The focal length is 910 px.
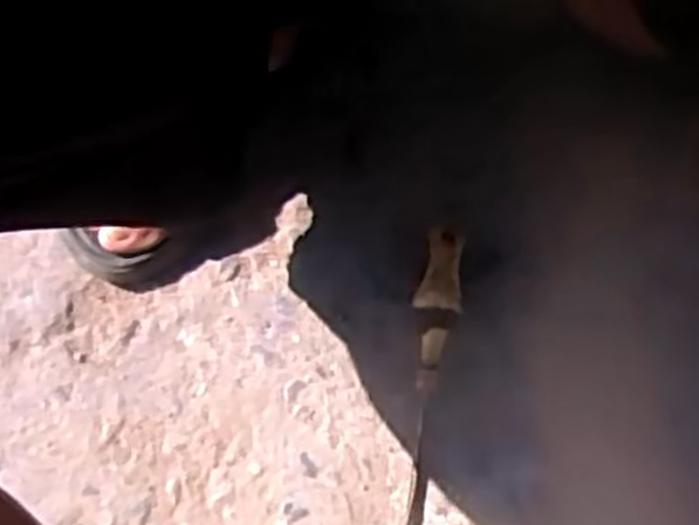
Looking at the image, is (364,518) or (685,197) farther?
(685,197)

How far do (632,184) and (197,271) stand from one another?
332 mm

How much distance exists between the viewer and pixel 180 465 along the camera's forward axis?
0.61m

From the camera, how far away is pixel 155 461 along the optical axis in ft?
2.01

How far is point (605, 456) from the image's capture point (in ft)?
2.07

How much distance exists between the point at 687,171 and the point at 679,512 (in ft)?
0.82

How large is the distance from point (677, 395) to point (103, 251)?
0.42 metres

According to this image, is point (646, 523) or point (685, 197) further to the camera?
point (685, 197)

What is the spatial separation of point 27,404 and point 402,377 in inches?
10.04

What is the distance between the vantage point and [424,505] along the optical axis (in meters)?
0.60

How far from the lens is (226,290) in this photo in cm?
64.8

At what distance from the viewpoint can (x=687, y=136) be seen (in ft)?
2.25

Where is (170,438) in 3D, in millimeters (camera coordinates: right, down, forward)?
(-119, 117, 614)

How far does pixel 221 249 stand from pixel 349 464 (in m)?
0.18

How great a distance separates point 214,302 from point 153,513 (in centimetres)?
14.5

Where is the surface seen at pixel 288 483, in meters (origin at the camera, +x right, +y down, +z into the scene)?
(-0.040, 0.145, 0.605)

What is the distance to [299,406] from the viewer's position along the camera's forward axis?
2.036 ft

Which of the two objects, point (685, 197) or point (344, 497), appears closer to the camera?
point (344, 497)

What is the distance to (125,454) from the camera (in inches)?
24.15

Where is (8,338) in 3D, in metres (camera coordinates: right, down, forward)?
(-0.235, 0.052, 0.636)

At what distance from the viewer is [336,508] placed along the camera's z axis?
1.973 ft
